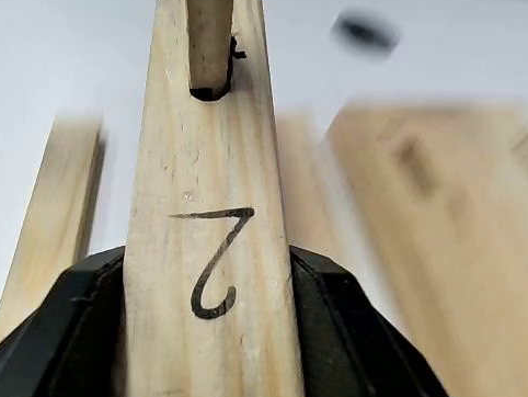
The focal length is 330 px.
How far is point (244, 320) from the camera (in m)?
0.07
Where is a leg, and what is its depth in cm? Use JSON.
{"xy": [205, 269], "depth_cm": 7.8}
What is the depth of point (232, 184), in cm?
8.8
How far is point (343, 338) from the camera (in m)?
0.06
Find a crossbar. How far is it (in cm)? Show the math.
Position in the image: (207, 7)
Edge pixels: (187, 20), (231, 20)
Span in pixels = 231 - 187 = 44 px
Actual span ≈ 1.1 cm
Depth = focal length * actual span / span in pixels = 330 * 1.1 / 44 = 8.3 cm
